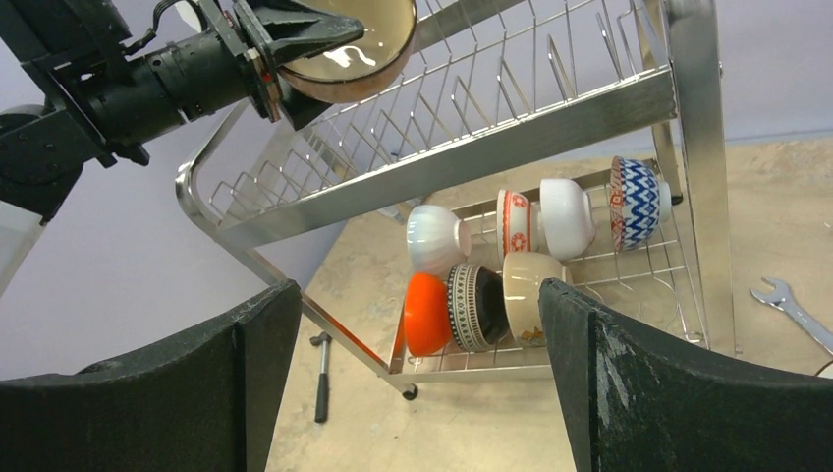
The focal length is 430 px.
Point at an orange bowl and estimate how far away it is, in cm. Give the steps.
Location: (426, 324)
Edges: (420, 273), (431, 354)
Span in the image = √((431 − 420)² + (354 − 273)²) = 82 px
True span ≈ 10.4 cm
Distance = focal length × true span / span in the image = 430 × 10.4 / 82 = 54.5 cm
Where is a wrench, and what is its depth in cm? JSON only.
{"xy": [779, 299], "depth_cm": 44.6}
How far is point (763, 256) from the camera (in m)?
0.485
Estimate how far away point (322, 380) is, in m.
0.703
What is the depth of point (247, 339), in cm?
10.2
